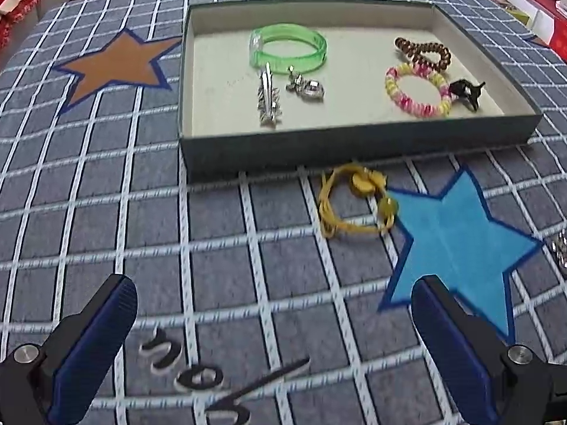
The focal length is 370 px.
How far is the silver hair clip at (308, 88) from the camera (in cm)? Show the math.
Actual size ≈ 3.3 cm
Edges: (288, 77), (323, 97)
Size in the image = sqrt((323 - 288)^2 + (97 - 77)^2) = 40 px
Distance from the camera = focal length * actual size / size in the image = 370 * 3.3 / 40 = 30.5 cm
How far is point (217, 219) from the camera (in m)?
0.213
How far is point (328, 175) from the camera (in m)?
0.236
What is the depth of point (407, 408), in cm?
14.2
